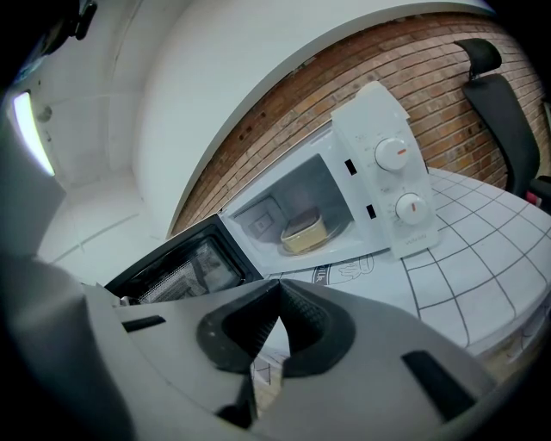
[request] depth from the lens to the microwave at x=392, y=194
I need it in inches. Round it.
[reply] approx. 5 inches
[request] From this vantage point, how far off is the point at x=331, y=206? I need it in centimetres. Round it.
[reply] approx. 47 centimetres
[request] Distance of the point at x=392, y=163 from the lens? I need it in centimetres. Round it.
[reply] approx. 11 centimetres
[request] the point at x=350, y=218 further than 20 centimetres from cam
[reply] yes
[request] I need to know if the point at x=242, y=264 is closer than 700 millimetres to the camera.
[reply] yes
